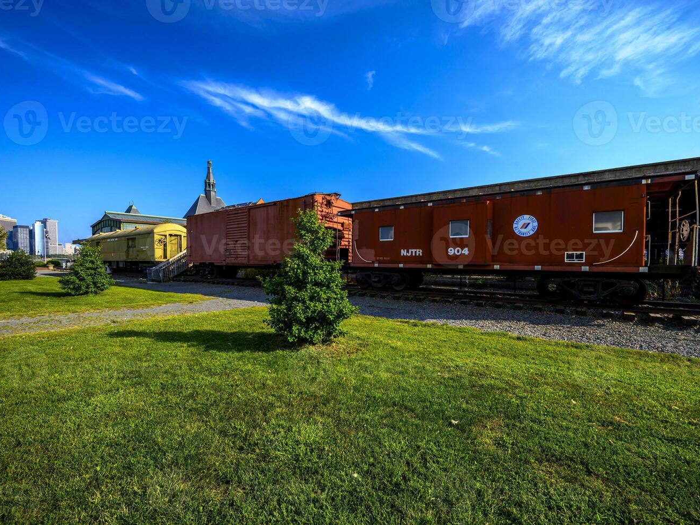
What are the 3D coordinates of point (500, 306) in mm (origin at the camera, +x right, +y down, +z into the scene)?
(4521, 1333, 9325)

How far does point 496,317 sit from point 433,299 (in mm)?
2544

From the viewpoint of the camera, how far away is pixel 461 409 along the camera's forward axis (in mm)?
3263

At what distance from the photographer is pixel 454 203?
10444 millimetres

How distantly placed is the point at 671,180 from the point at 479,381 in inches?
315

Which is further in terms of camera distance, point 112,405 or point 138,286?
point 138,286

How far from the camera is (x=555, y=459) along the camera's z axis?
250cm

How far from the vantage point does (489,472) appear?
2342mm

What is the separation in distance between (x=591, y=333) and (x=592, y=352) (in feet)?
5.43

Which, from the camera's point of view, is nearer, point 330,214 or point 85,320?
point 85,320

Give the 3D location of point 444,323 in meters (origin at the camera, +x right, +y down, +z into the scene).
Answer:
(2.30, 1.49, 7.52)

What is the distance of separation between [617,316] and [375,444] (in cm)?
840

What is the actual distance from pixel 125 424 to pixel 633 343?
8.21 metres

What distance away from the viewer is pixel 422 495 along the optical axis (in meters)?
2.12

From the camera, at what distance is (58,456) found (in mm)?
2436

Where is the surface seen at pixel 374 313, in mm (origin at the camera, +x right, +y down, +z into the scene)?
(699, 1493, 8997)

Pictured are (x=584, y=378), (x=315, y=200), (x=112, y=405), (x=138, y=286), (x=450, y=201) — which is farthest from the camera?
(x=138, y=286)

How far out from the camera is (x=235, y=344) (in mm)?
5522

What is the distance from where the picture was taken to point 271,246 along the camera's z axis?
15.6 m

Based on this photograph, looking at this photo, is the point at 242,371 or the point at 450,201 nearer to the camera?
the point at 242,371

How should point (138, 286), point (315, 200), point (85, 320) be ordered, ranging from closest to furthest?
point (85, 320), point (315, 200), point (138, 286)

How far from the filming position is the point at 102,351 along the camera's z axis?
5.02 m

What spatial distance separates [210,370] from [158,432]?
4.85 feet
